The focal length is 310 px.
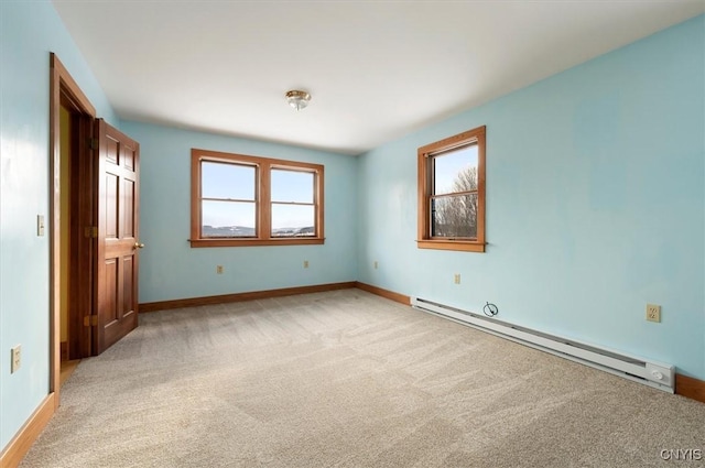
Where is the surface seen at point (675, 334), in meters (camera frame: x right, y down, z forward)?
(2.15, 0.67, 2.09)

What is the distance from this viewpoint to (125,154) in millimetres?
3162

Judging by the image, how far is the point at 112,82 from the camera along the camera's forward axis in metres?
2.91

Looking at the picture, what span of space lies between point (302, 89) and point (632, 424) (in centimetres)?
346

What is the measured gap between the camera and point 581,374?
230 cm

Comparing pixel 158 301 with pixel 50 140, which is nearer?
pixel 50 140

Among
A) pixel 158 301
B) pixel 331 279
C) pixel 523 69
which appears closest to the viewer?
pixel 523 69

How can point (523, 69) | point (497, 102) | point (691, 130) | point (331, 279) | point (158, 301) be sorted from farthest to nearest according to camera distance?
1. point (331, 279)
2. point (158, 301)
3. point (497, 102)
4. point (523, 69)
5. point (691, 130)

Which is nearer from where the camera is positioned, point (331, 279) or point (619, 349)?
point (619, 349)

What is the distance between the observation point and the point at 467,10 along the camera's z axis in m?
1.98

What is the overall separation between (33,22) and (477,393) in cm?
330

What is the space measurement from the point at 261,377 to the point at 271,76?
2509 mm

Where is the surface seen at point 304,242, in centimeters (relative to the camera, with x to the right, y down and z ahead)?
(-80, 15, 521)

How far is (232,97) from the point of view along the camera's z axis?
3244 millimetres

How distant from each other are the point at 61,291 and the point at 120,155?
52.3 inches

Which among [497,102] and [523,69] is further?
[497,102]

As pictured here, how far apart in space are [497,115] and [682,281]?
6.80 feet

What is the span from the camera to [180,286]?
14.0 ft

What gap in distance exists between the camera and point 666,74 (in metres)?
2.13

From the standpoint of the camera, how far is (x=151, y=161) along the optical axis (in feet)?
13.5

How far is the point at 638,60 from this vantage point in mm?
2264

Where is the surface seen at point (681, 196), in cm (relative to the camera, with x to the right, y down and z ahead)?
(216, -25, 206)

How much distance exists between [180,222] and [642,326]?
4960 millimetres
